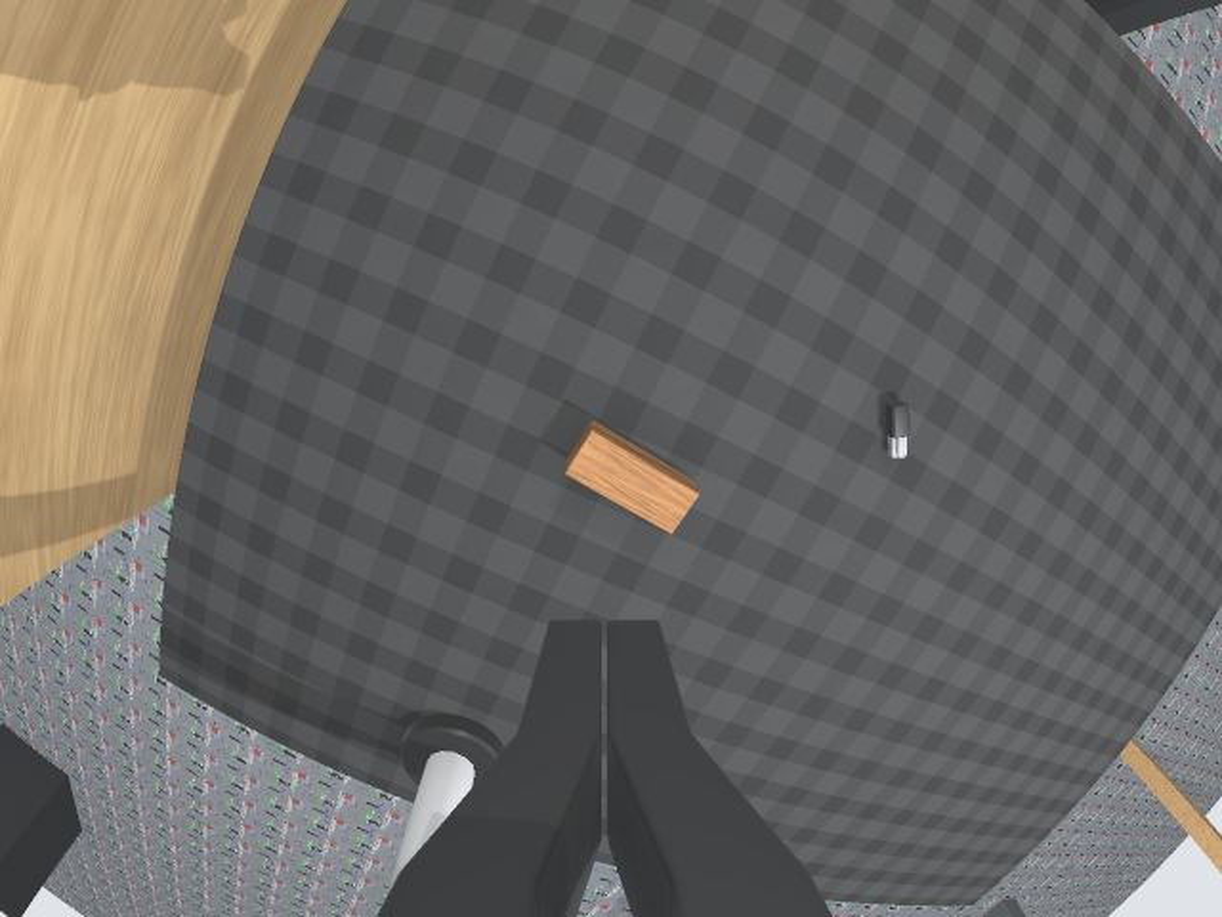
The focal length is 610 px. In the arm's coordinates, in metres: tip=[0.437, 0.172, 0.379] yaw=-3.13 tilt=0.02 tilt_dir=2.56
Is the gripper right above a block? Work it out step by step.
Block: at (631, 478)
Spot straight below the gripper: (598, 385)
Gap right in the picture ≈ 0.019 m
Gap up in the picture ≈ -0.051 m
Picture right, in the arm's axes = (cos(yaw), sin(yaw)) = (cos(-3.13), sin(-3.13)) = (-1.000, -0.012)
Picture up, in the arm's axes = (-sin(yaw), cos(yaw)) = (0.012, -1.000)
Move = gap right × picture right + gap up × picture up = 0.019 × (-1.000, -0.012) + (-0.051) × (0.012, -1.000) = (-0.020, 0.051) m
Target = tip + move = (0.437, 0.172) + (-0.020, 0.051) = (0.417, 0.223) m
Distance to move = √((-0.020)² + 0.051²) = 0.055 m
Lined up (within 0.02 m)? 0.055 ≥ 0.02, so no
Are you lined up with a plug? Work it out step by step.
Plug: at (896, 428)
Spot straight below the gripper: (598, 385)
Gap right in the picture ≈ 0.200 m
Gap up in the picture ≈ -0.023 m
Picture right, in the arm's axes = (cos(yaw), sin(yaw)) = (cos(-3.13), sin(-3.13)) = (-1.000, -0.012)
Picture up, in the arm's axes = (-sin(yaw), cos(yaw)) = (0.012, -1.000)
Move = gap right × picture right + gap up × picture up = 0.200 × (-1.000, -0.012) + (-0.023) × (0.012, -1.000) = (-0.200, 0.021) m
Target = tip + move = (0.437, 0.172) + (-0.200, 0.021) = (0.237, 0.193) m
Distance to move = √((-0.200)² + 0.021²) = 0.201 m
Lined up (within 0.02 m)? 0.201 ≥ 0.02, so no
